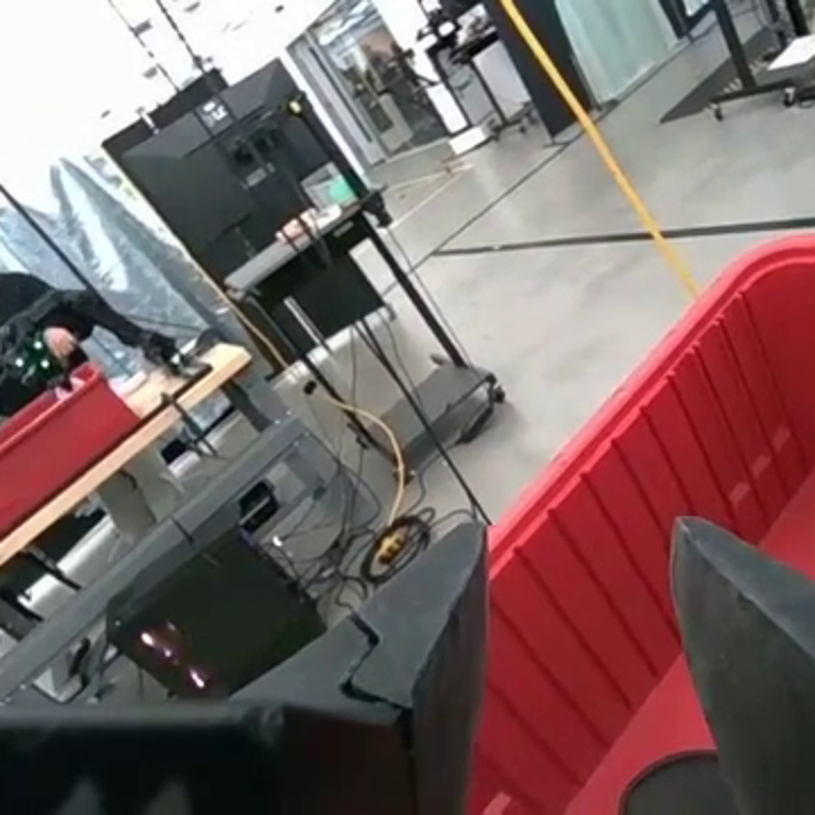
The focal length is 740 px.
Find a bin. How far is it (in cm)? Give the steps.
Location: (44, 444)
Opposite edges: (5, 421), (59, 490)
Span in the image = sqrt((59 - 5)^2 + (490 - 421)^2) = 88 px
True span: about 27.7 cm
Depth = focal length * true span / span in the image = 740 * 27.7 / 88 = 232.9 cm
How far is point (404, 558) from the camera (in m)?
2.52
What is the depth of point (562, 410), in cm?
276.0
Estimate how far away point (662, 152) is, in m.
4.50
